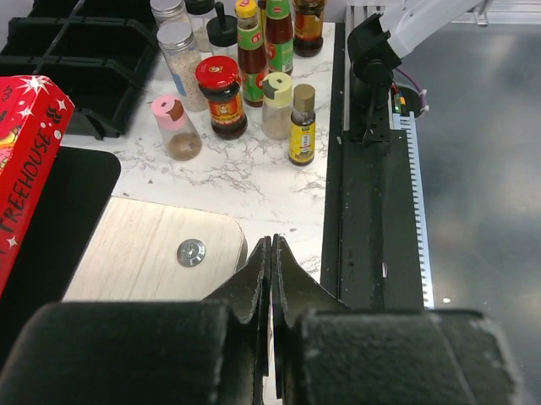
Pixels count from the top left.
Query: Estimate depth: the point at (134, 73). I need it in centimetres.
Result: Maybe 63.7 centimetres.
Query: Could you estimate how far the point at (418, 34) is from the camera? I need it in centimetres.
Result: 48.1 centimetres from the camera.
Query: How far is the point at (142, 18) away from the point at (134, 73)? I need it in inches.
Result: I'd say 8.6 inches.
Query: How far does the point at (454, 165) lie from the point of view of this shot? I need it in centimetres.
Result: I'd estimate 55.7 centimetres.
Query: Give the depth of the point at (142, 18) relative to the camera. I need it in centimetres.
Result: Roughly 75.7 centimetres from the viewpoint.
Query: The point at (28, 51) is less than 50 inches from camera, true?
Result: Yes
